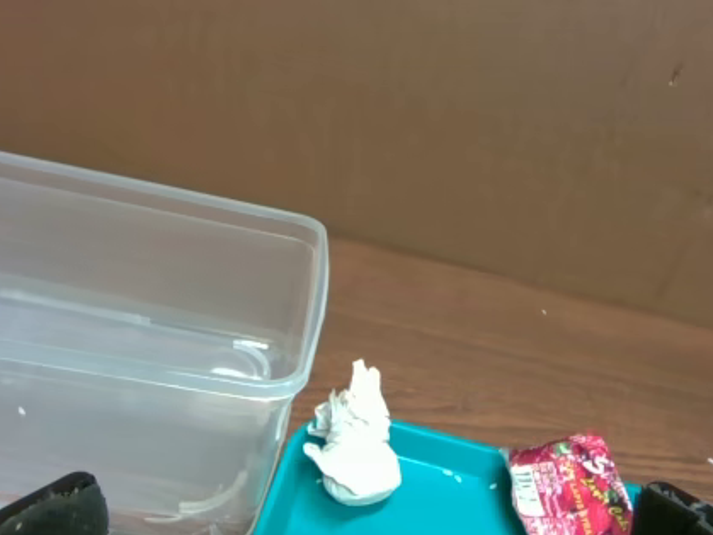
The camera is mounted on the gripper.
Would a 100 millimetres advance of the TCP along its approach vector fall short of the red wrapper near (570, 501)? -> yep
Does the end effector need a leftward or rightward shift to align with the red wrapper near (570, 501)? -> right
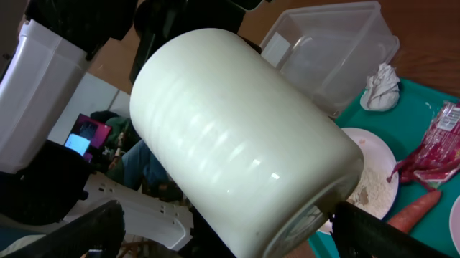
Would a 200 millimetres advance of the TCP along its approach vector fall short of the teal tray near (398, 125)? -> yep
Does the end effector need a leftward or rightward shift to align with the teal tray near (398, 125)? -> right
